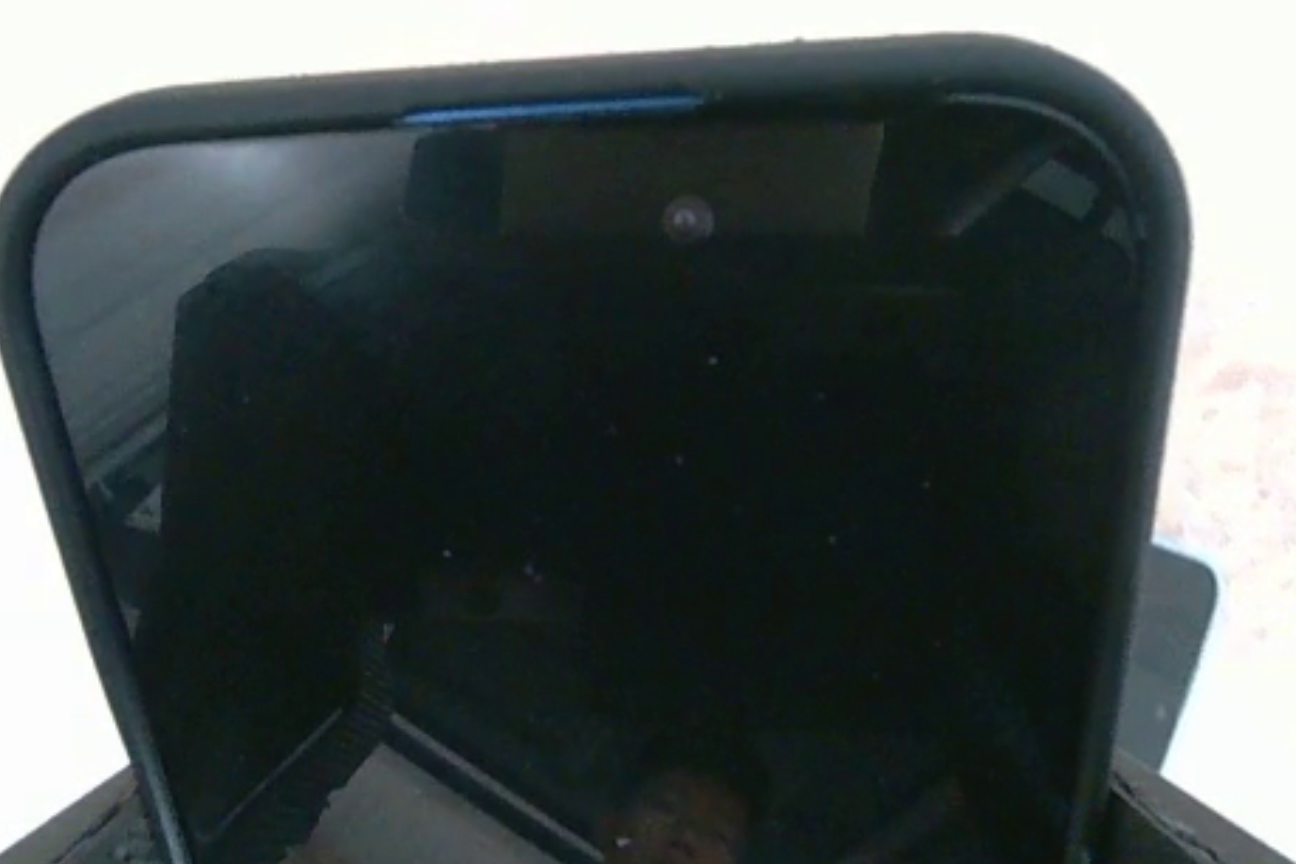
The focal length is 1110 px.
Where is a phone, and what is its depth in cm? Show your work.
Pixel: (602, 475)
Opposite edges: (73, 585), (1135, 569)
Apparent span = √((1135 − 73)² + (585 − 569)²) = 1062 px
Real span ≈ 7.7 cm
Depth = focal length × real span / apparent span = 1110 × 7.7 / 1062 = 8.0 cm
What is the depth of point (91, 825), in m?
0.080
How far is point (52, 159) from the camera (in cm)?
7.0
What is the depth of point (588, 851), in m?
0.086
